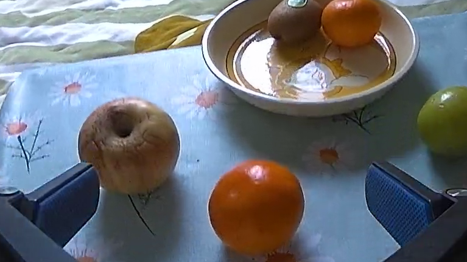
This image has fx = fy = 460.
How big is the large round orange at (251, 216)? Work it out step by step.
Physical size: about 6.1 cm
Edge pixels: (234, 251), (278, 163)
Size in the image = sqrt((278 - 234)^2 + (251 - 163)^2) = 98 px
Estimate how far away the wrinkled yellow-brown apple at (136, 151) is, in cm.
32.0
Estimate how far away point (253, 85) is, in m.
0.406
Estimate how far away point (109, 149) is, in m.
0.293
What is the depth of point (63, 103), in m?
0.429
